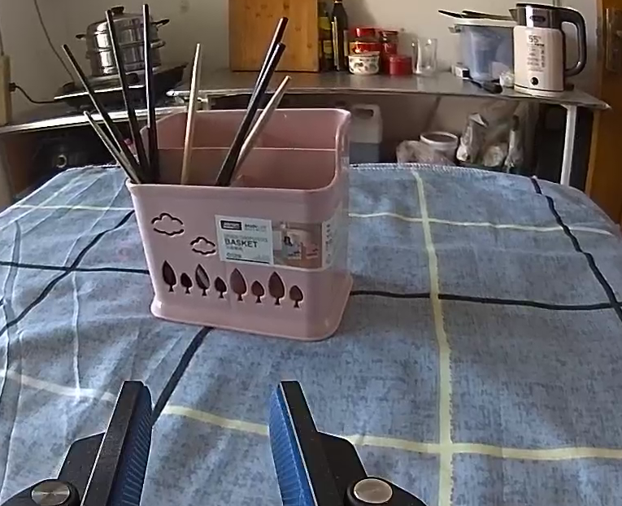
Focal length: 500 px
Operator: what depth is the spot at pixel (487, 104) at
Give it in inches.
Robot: approx. 56.8 in
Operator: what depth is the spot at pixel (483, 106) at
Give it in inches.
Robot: approx. 57.7 in
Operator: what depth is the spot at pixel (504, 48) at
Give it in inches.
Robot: approx. 51.4 in
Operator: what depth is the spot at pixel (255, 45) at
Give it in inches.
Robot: approx. 61.5 in
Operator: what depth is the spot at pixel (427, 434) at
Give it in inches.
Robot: approx. 10.3 in
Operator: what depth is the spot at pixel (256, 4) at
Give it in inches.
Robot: approx. 59.5 in
